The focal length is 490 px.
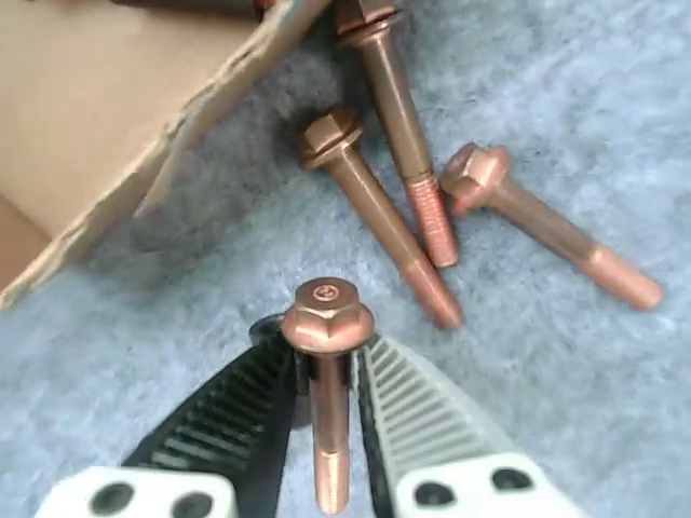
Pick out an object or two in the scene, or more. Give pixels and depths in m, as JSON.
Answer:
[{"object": "copper bolt", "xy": [329, 422], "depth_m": 0.121}]

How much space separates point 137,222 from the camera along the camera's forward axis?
14.8 centimetres

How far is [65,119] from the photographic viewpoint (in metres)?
0.134

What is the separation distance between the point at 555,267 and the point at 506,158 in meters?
0.043

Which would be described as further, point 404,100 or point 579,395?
point 579,395

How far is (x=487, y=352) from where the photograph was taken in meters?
0.158

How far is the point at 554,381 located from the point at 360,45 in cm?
12.1

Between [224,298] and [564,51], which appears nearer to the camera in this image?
[564,51]

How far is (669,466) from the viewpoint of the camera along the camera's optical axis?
0.560 feet

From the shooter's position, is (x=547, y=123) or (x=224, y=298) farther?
(x=224, y=298)

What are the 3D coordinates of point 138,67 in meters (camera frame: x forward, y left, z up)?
(0.128, 0.054, 0.050)

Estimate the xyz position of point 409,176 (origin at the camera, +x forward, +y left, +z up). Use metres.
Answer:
(0.129, -0.017, 0.022)

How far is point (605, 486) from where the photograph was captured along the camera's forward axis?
0.576 ft

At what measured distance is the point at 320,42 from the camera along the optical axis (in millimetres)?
125

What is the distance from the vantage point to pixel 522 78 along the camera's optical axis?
12.6cm

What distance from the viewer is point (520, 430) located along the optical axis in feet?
0.553

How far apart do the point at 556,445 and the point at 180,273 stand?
0.140m
